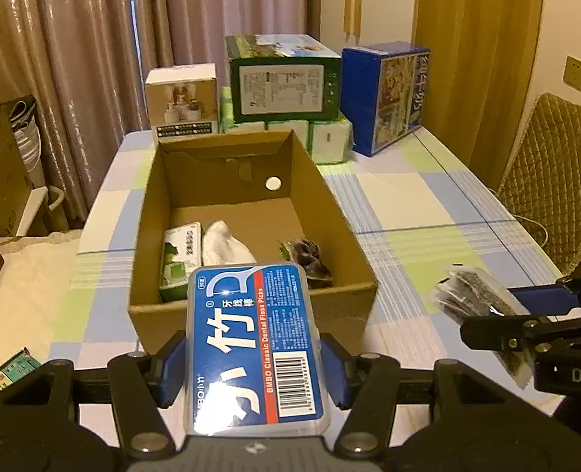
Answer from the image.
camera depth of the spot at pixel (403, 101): 771 millimetres
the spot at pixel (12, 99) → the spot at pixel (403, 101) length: 1745 millimetres
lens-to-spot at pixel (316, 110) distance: 653 millimetres
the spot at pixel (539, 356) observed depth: 116 millimetres
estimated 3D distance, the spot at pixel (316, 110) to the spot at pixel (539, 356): 611 millimetres
